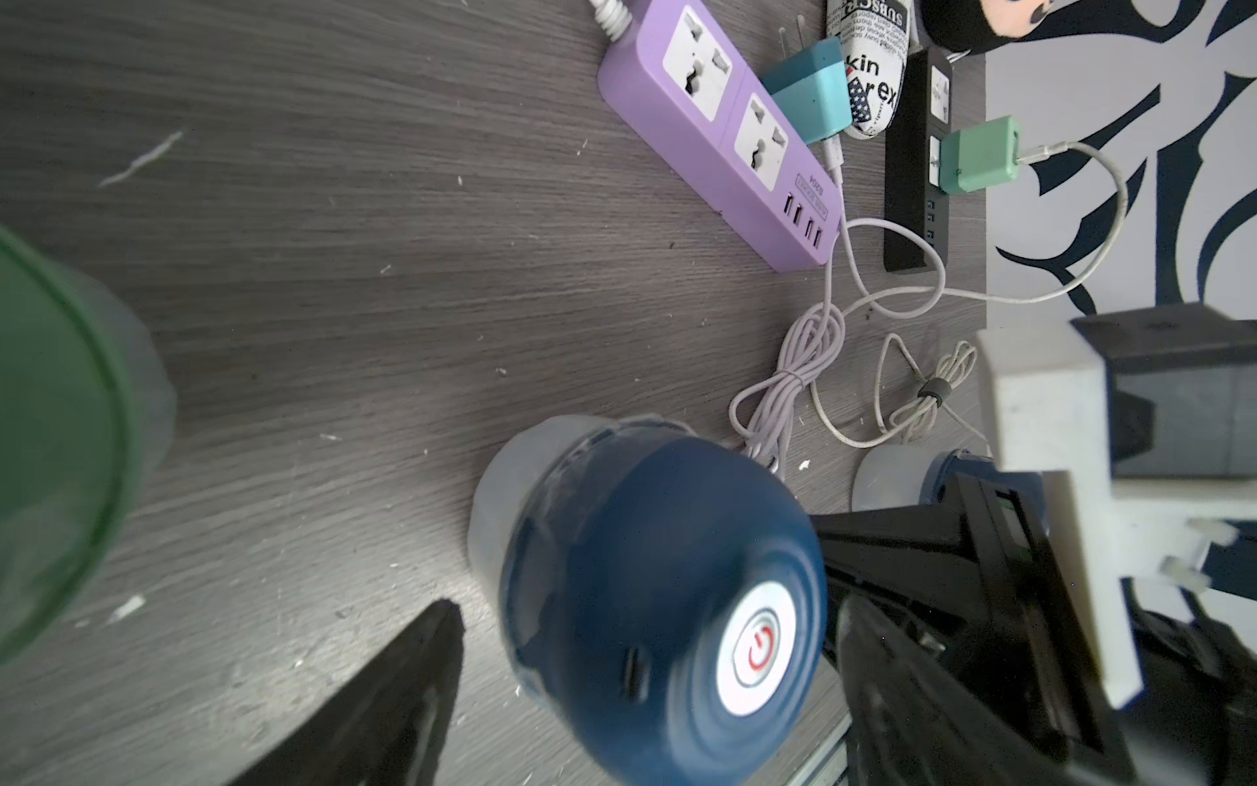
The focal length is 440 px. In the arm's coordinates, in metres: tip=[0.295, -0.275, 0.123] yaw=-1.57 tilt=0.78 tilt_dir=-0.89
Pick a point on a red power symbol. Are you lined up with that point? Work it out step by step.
Red power symbol: at (766, 629)
Where the gripper would land if lowered straight down: (640, 627)
Offset right in the picture: about 0.027 m
Offset up in the picture: about -0.004 m
Picture right, in the arm's axes = (cos(yaw), sin(yaw)) = (cos(-1.57), sin(-1.57)) = (0.001, -1.000)
Picture up, in the arm's axes = (-sin(yaw), cos(yaw)) = (1.000, 0.001)
Move = offset right * picture right + offset up * picture up = 0.027 * (0.001, -1.000) + (-0.004) * (1.000, 0.001) = (-0.004, -0.027) m
New position = tip + move = (0.295, -0.275) + (-0.004, -0.027) = (0.291, -0.302) m
Length of the move = sqrt((-0.004)^2 + (-0.027)^2) = 0.027 m
Lined up (within 0.02 m)? 0.027 >= 0.02, so no
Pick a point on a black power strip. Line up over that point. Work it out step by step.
Black power strip: at (918, 129)
Where the gripper would land if lowered straight down: (640, 627)
Offset right in the picture: about 0.327 m
Offset up in the picture: about 0.231 m
Picture right, in the arm's axes = (cos(yaw), sin(yaw)) = (cos(-1.57), sin(-1.57)) = (0.001, -1.000)
Picture up, in the arm's axes = (-sin(yaw), cos(yaw)) = (1.000, 0.001)
Move = offset right * picture right + offset up * picture up = 0.327 * (0.001, -1.000) + 0.231 * (1.000, 0.001) = (0.231, -0.327) m
New position = tip + move = (0.295, -0.275) + (0.231, -0.327) = (0.526, -0.602) m
Length of the move = sqrt(0.231^2 + (-0.327)^2) = 0.400 m
Already lined up (within 0.02 m)? 0.400 >= 0.02, so no
